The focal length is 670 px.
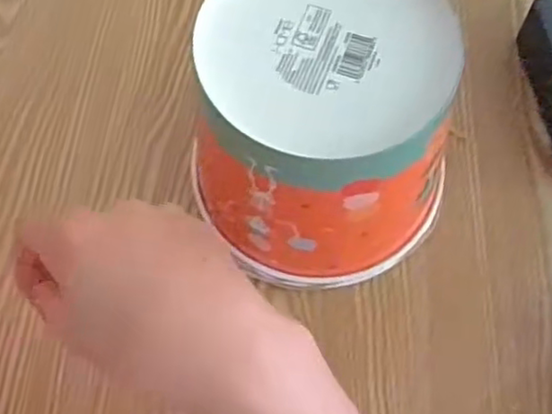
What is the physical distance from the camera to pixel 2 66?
47.3 cm

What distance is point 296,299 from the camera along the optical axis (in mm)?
407

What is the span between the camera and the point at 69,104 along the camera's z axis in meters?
0.464

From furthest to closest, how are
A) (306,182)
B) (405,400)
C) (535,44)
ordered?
(535,44) > (405,400) > (306,182)

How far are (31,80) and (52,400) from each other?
21.7cm

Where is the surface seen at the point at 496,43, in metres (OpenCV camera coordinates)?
(0.163, -0.121, 0.476)

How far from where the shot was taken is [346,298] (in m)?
0.411

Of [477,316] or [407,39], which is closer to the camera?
[407,39]

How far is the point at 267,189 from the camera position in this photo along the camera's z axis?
324mm

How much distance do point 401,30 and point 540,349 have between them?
0.686 feet

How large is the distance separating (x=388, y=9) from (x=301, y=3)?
4.4cm

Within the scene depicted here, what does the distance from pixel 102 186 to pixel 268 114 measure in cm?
17.7

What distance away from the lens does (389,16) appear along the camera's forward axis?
32.5cm

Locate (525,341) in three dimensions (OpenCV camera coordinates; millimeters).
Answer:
(149, 79, 399)

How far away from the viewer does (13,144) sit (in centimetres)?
45.3

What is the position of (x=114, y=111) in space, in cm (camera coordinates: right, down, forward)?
(-11.1, -6.7, 46.3)

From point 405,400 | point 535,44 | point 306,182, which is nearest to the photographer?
point 306,182

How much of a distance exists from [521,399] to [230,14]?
0.883 ft

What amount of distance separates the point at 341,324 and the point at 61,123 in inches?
9.11

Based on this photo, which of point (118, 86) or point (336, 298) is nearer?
point (336, 298)

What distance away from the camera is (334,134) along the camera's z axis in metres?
0.302

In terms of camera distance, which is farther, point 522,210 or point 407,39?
point 522,210

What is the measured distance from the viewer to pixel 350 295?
0.411m
